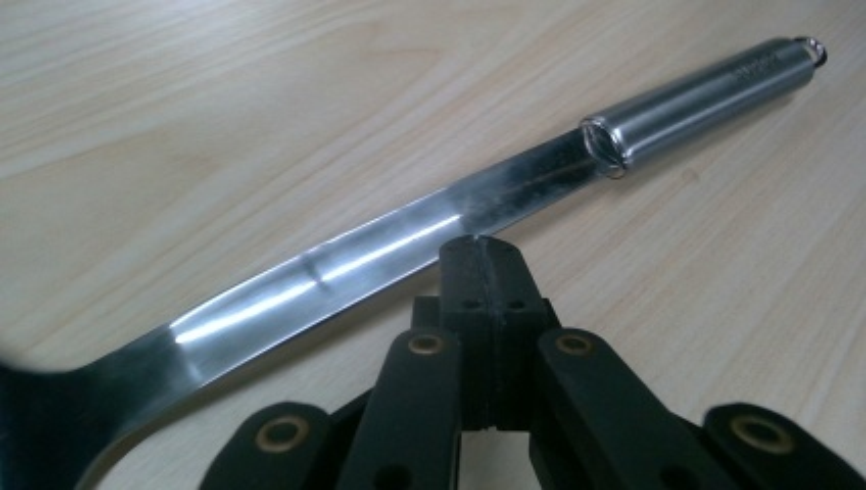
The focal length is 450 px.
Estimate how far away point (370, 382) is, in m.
0.106
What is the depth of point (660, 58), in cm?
16.8
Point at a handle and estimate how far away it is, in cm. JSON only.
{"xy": [638, 127], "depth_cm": 13.5}
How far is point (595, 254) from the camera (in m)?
0.130
